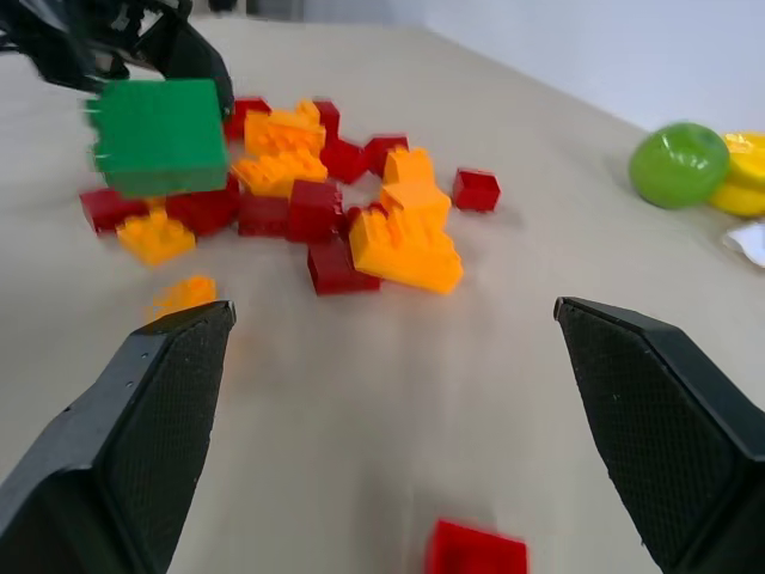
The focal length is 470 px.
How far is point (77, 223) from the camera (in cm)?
28.2
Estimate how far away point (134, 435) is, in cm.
6.0
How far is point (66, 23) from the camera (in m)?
0.156
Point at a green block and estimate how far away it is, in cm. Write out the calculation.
Pixel: (160, 146)
Edges: (97, 142), (222, 129)
Apparent size = sqrt((222 - 97)^2 + (142 - 129)^2) = 126 px
Actual size ≈ 4.3 cm
Distance = focal length * actual size / apparent size = 470 * 4.3 / 126 = 16.0 cm
